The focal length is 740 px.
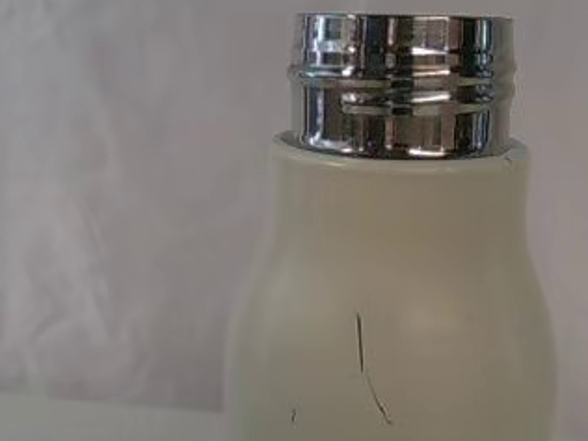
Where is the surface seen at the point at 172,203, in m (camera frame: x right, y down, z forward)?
(-0.089, -0.011, 0.555)

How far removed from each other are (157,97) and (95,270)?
0.145 m

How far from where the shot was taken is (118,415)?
511 mm

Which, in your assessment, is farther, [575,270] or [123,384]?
[123,384]

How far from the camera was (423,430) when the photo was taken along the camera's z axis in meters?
0.125

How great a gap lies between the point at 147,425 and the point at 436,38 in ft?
1.406

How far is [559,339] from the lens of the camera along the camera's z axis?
0.504 m

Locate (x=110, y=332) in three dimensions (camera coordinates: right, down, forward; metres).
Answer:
(-0.145, 0.090, 0.591)

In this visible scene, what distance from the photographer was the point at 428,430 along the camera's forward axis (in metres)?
0.125

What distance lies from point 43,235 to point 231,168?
166mm

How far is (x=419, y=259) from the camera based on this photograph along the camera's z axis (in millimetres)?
122

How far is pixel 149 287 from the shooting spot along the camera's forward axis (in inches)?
22.60

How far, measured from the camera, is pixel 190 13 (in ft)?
1.714

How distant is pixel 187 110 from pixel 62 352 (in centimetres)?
22.9

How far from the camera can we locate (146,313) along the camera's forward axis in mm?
580

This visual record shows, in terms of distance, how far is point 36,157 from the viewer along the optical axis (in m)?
0.575

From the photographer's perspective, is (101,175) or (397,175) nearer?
(397,175)

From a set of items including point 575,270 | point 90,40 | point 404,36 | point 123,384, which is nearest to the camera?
point 404,36

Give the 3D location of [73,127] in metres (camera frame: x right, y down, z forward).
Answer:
(-0.161, -0.067, 0.562)

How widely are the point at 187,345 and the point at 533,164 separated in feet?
0.963

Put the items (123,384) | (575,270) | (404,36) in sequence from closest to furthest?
(404,36)
(575,270)
(123,384)

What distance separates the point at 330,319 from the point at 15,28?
50.3 cm

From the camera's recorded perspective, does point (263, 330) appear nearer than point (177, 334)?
Yes
